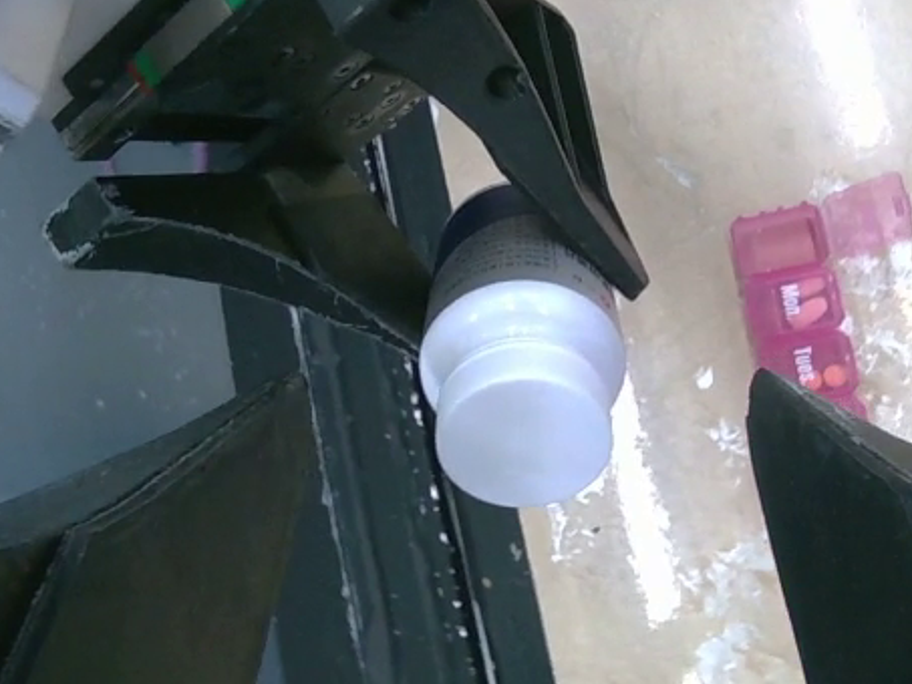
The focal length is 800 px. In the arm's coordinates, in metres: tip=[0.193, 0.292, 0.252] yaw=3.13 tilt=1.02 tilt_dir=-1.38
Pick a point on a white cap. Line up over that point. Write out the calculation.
White cap: at (526, 427)
Going straight down, the gripper lands at: (554, 388)
Offset right in the picture ≈ -0.007 m
Offset up in the picture ≈ -0.008 m
Picture right, in the arm's axes = (cos(yaw), sin(yaw)) = (cos(3.13), sin(3.13)) = (-1.000, 0.012)
Picture up, in the arm's axes = (-sin(yaw), cos(yaw)) = (-0.012, -1.000)
Move = offset right × picture right + offset up × picture up = -0.007 × (-1.000, 0.012) + (-0.008) × (-0.012, -1.000) = (0.007, 0.008) m
Target = tip + move = (0.193, 0.292) + (0.007, 0.008) = (0.200, 0.300) m
Length of the move = √(0.007² + 0.008²) = 0.011 m
Lined up before the move (within 0.02 m)? 0.011 < 0.02, so yes
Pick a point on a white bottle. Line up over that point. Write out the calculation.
White bottle: at (522, 351)
Going straight down, the gripper lands at: (554, 388)
Offset right in the picture ≈ -0.007 m
Offset up in the picture ≈ 0.008 m
Picture right, in the arm's axes = (cos(yaw), sin(yaw)) = (cos(3.13), sin(3.13)) = (-1.000, 0.012)
Picture up, in the arm's axes = (-sin(yaw), cos(yaw)) = (-0.012, -1.000)
Move = offset right × picture right + offset up × picture up = -0.007 × (-1.000, 0.012) + 0.008 × (-0.012, -1.000) = (0.007, -0.008) m
Target = tip + move = (0.193, 0.292) + (0.007, -0.008) = (0.200, 0.284) m
Length of the move = √(0.007² + (-0.008)²) = 0.011 m
Lined up before the move (within 0.02 m)? 0.011 < 0.02, so yes
